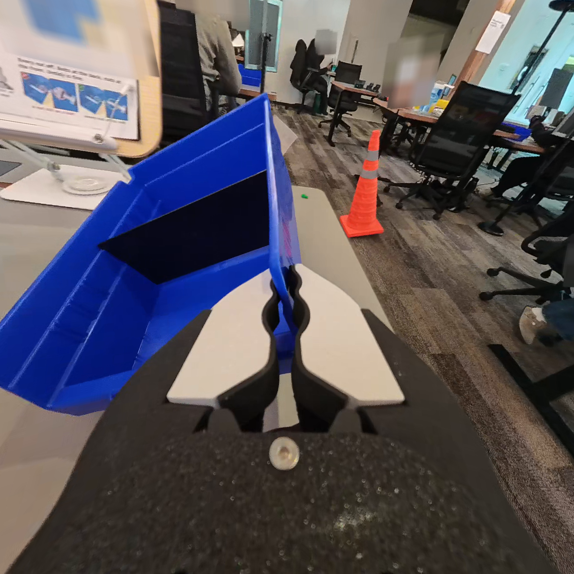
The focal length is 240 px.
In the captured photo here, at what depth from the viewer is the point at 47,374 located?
17.9cm

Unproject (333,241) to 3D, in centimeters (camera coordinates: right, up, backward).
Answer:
(9.8, 9.6, -50.7)

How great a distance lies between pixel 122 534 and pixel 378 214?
2.630m

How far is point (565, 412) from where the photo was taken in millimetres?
1140

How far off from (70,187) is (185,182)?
0.317 meters

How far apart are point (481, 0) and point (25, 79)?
24.951ft

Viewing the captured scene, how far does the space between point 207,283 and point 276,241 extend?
167 mm

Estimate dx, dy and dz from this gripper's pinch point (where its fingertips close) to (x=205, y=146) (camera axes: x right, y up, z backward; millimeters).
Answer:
(-101, 166, -159)

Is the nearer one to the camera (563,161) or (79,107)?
(79,107)

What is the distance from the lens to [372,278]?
1.636 meters

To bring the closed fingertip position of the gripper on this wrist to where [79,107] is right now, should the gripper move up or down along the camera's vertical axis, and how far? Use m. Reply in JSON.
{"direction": "up", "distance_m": 0.248}

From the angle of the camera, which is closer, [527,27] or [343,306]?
[343,306]

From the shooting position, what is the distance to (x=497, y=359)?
4.266 feet

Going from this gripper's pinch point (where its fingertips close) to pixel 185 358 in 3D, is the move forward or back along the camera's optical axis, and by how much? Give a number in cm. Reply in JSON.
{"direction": "back", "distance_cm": 7.0}

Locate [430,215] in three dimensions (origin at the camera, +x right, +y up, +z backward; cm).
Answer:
(151.2, 74.9, -253.9)

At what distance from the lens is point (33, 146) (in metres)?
0.660

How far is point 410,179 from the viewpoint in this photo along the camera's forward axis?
10.709ft

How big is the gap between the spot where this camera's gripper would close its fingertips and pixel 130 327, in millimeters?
197

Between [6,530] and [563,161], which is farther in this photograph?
[563,161]

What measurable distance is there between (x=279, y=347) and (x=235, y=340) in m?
0.066

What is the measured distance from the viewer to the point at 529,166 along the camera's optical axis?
265.2 centimetres

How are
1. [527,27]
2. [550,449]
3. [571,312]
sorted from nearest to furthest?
[550,449], [571,312], [527,27]

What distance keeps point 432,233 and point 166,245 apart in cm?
254.3

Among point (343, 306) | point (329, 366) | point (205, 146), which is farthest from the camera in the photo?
point (205, 146)

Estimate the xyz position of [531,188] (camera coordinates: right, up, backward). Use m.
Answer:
(2.534, 1.016, -2.491)

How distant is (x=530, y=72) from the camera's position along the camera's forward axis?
367.7 centimetres

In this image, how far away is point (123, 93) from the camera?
0.349 m
